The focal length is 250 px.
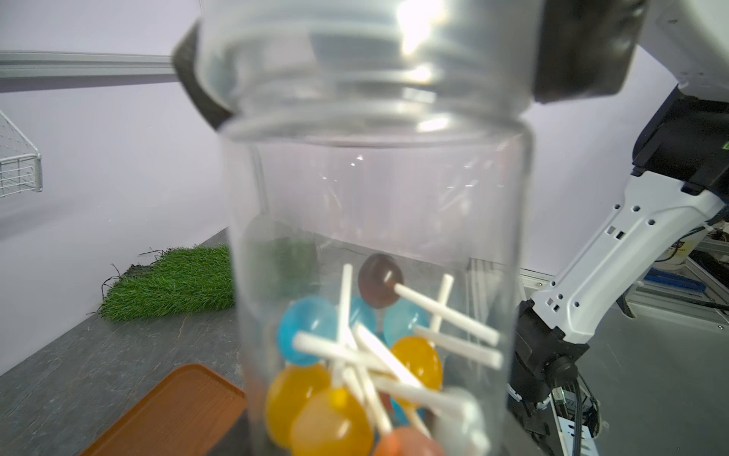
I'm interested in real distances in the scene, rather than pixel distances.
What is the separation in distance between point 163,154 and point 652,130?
82.0cm

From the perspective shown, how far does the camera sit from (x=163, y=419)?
0.343 meters

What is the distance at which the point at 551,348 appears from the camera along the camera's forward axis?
12.01 inches

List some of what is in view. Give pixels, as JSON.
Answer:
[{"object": "candies", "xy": [355, 355]}, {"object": "jar", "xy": [374, 197]}]

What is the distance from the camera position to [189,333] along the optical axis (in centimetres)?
45.5

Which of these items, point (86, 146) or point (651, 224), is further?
point (86, 146)

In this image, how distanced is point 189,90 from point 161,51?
663 mm

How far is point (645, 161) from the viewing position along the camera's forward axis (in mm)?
257

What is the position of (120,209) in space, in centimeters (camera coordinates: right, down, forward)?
(-50.2, -2.9, 51.7)

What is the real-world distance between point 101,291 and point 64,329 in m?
0.072

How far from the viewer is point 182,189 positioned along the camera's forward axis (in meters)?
0.635

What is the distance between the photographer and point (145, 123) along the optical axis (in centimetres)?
53.6

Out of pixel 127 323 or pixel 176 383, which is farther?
pixel 127 323

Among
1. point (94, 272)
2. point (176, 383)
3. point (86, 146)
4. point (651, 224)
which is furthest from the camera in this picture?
point (94, 272)

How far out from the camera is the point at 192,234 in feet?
2.222

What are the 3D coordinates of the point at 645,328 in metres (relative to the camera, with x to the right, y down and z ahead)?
(0.564, 0.197, 0.517)

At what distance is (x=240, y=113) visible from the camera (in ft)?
0.378

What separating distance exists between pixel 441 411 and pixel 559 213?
27.07 inches
